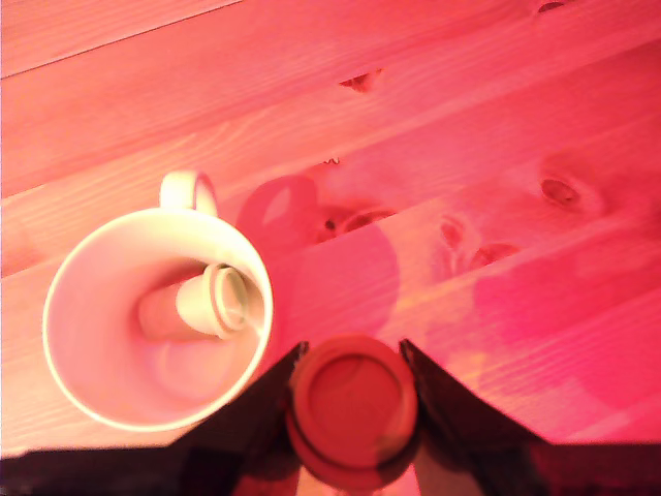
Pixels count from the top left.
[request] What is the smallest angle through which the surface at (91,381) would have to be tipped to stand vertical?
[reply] 6°
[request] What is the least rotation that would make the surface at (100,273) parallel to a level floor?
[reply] 84°
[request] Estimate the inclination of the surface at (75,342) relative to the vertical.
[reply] 6°
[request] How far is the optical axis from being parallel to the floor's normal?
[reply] 17°
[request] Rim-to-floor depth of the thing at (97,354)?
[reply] 7.0 centimetres
